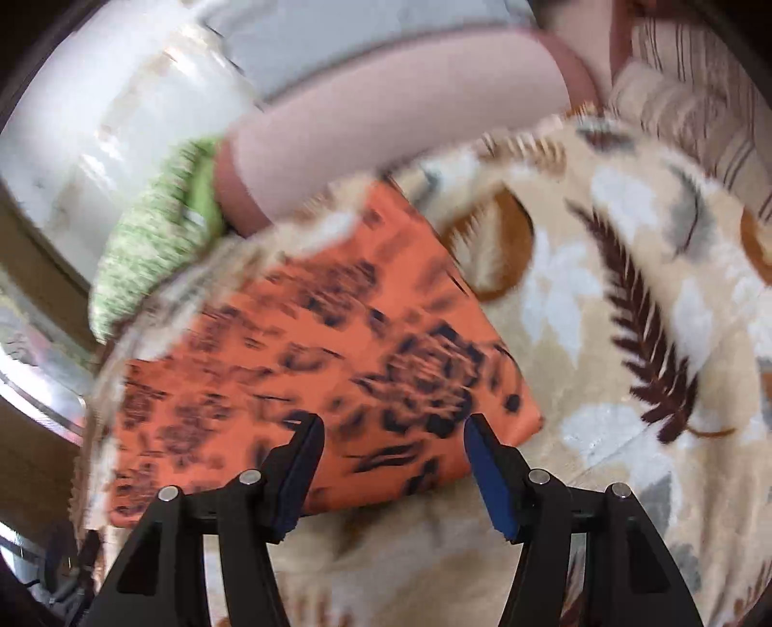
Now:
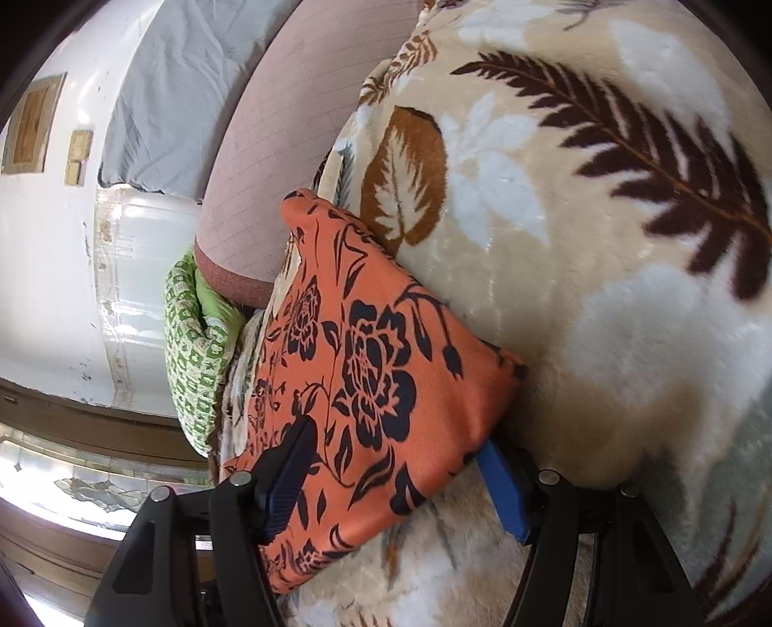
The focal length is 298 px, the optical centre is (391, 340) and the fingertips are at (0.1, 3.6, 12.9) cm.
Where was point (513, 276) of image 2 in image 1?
[545, 370]
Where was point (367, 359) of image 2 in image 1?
[434, 367]
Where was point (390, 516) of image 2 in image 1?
[394, 493]
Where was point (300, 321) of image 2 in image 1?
[329, 287]
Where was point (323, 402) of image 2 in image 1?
[336, 372]
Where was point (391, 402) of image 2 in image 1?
[449, 408]
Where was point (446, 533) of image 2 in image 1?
[436, 517]
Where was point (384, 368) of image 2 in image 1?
[450, 382]
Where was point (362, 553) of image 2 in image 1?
[307, 521]
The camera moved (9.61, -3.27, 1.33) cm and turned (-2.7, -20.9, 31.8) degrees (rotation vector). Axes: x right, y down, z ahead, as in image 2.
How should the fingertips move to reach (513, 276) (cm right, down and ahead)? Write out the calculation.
Match in image 1: (545, 370)
Lens distortion: too large to triangulate
Depth ≈ 11.3 cm
Right of the camera ≈ 5.0 cm
Down from the camera ≈ -2.6 cm
Offset = (right, down, depth) - fingertips = (5.0, -2.6, 11.3) - (0.1, 3.6, 12.9) = (4.9, -6.2, -1.6) cm
Between the fingers? no
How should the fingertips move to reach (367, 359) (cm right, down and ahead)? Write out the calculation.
Match in image 1: (434, 367)
Lens distortion: small
Without the rotation = (434, 367) rotated by (2.7, 20.9, -31.8) degrees = (556, 293)
Parallax in x = 556 - 367 = 189 px
Pixels from centre = 556 - 391 = 165 px
Depth = (focal length · move right - pixels from centre · move ahead) / parallax = (298 · 9.61 - 165 · 1.33) / 189 = (2863.78 - 219.45) / 189 = 2644.33 / 189 = 14.0 cm
Right of the camera = (x - centre x) · depth / focal length = (367 - 391) · 14.0 / 298 = -1.1 cm
Down from the camera = (y - centre y) · depth / focal length = (359 - 340) · 14.0 / 298 = 0.9 cm
Offset = (right, down, depth) - fingertips = (-1.1, 0.9, 14.0) - (0.1, 3.6, 12.9) = (-1.2, -2.7, 1.1) cm
Between the fingers? no
